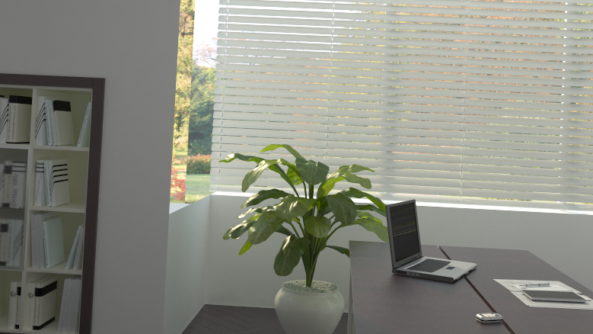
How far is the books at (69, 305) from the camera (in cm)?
386.6
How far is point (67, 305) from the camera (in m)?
3.855
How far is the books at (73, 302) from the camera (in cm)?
386.7
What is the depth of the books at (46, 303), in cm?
388.8
